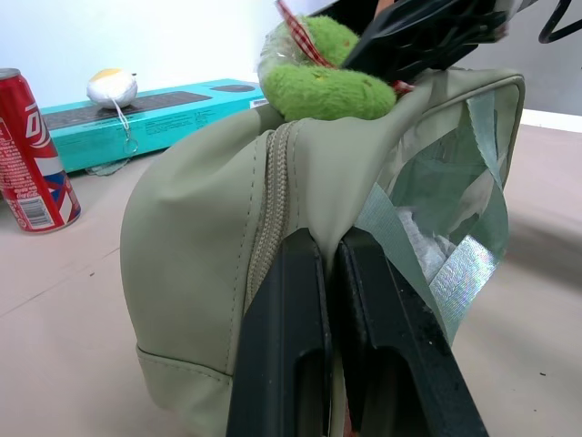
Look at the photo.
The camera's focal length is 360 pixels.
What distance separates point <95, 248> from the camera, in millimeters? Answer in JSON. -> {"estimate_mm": 311}
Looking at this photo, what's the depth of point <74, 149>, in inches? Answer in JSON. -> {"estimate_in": 16.1}
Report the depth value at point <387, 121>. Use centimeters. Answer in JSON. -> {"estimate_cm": 12.0}
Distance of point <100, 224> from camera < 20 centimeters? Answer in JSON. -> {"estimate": false}
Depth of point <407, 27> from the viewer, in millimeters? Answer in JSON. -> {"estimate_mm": 135}
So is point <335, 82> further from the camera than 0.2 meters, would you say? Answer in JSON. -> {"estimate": false}
